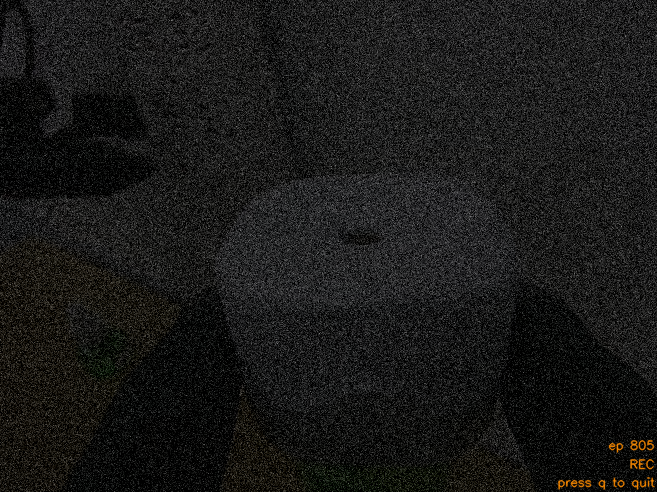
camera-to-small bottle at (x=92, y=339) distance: 0.356 m
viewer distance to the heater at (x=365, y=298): 0.061 m
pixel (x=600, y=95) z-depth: 0.149 m
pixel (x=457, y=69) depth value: 0.172 m
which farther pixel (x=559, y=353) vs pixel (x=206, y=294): Pixel (x=206, y=294)
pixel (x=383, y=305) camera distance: 0.061 m
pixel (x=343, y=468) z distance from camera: 0.080 m
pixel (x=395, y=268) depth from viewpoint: 0.066 m
